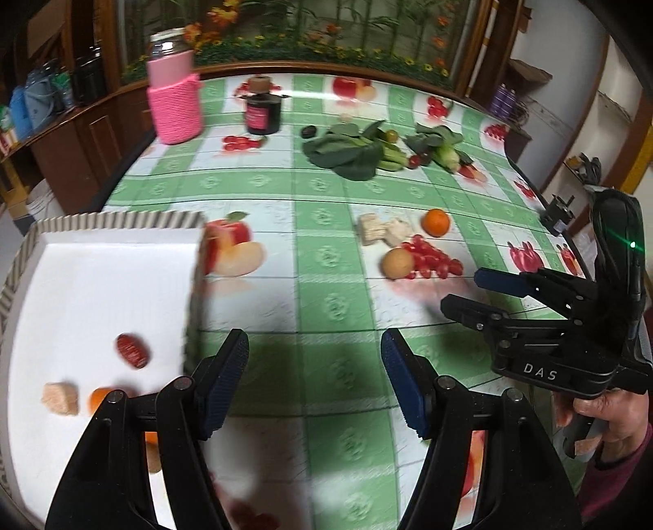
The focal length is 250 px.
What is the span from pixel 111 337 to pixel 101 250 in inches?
3.75

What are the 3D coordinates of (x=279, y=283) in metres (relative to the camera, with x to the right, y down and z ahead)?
(-0.028, 0.013, 0.199)

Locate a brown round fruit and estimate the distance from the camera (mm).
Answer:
[397,263], 199 mm

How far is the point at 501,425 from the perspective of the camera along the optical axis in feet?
0.151

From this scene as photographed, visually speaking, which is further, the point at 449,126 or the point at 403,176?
the point at 449,126

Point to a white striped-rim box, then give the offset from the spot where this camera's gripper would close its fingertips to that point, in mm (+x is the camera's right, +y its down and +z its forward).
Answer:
[123,222], offset (-170, -74, 43)

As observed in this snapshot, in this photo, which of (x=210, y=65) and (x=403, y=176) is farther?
(x=210, y=65)

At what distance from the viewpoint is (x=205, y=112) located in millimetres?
388

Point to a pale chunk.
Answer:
(60,398)

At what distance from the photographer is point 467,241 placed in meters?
0.257

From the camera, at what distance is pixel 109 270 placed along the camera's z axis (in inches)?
6.77

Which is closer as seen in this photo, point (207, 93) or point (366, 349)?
point (366, 349)

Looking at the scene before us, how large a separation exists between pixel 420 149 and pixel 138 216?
0.391 metres

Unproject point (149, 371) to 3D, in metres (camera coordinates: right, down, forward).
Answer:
(-0.116, 0.073, 0.138)

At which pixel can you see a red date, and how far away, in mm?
(132,351), 131 mm

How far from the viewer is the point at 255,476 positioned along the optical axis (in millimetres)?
114

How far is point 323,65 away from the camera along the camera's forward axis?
2.805 ft

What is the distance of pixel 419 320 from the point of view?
0.193 m

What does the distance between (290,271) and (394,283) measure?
90 millimetres

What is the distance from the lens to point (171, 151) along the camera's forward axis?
0.999 ft

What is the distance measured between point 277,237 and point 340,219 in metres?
0.068
